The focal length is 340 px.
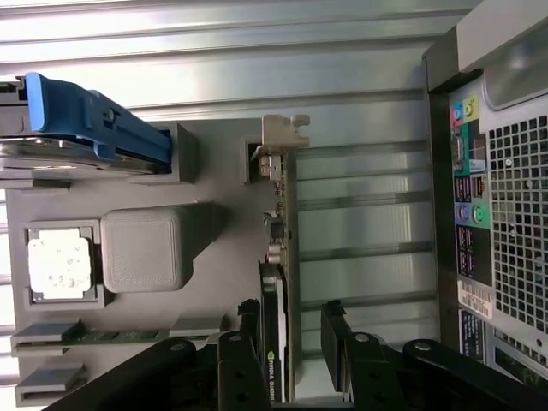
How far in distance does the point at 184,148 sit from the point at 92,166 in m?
0.08

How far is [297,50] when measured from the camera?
256 millimetres

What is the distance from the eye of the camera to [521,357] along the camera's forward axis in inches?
8.40

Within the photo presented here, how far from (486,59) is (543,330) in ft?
0.49

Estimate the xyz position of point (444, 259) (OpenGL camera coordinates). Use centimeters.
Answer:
(12.6, -3.6, -24.6)

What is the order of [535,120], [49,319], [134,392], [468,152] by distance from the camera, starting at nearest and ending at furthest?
1. [134,392]
2. [535,120]
3. [468,152]
4. [49,319]

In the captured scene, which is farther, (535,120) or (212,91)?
(212,91)

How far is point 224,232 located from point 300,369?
126mm

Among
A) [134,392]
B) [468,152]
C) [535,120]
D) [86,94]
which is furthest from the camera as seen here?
[468,152]

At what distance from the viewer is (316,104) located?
0.26m

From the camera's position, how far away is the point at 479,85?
20.8cm

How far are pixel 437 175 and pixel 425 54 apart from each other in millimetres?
88

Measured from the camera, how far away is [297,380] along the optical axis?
268 mm

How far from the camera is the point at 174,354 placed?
96 millimetres

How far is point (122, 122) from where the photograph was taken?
0.14 metres

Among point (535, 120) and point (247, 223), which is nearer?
point (535, 120)

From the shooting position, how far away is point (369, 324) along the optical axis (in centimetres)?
26.7

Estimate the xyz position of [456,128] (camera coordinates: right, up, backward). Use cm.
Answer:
(12.8, 5.7, -23.3)

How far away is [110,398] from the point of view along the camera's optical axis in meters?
0.08

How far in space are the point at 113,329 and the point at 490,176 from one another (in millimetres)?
283

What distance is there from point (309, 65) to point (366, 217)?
0.12 m

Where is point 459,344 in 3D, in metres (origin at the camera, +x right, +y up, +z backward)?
(0.140, -0.101, -0.251)

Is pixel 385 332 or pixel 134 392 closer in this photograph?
pixel 134 392
